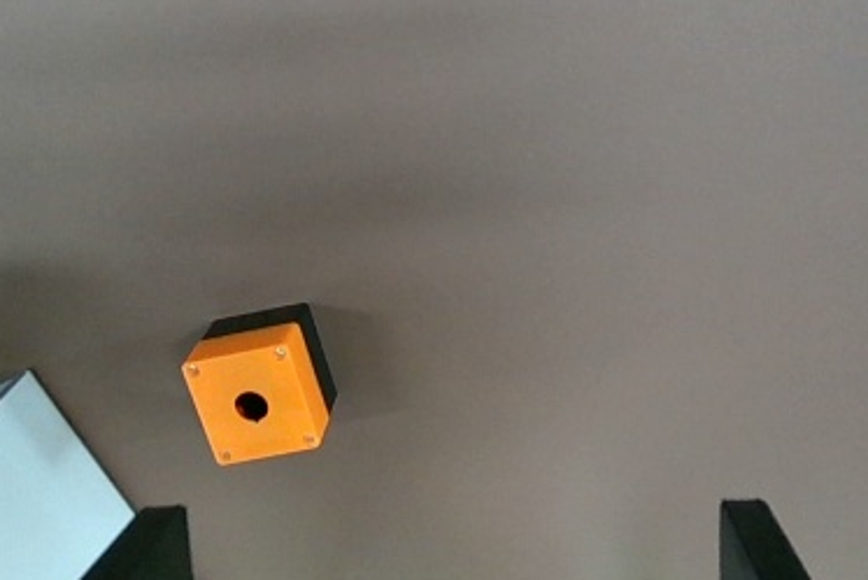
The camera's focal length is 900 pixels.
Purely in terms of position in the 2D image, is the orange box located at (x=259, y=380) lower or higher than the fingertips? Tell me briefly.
In the 2D image, the orange box located at (x=259, y=380) appears higher than the fingertips.
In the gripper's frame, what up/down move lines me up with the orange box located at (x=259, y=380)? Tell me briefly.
It's 11.0 centimetres down in the gripper's frame.
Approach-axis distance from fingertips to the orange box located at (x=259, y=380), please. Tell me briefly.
40.1 centimetres from the fingertips.
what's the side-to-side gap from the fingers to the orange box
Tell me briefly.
Roughly 14.8 centimetres left for the orange box.
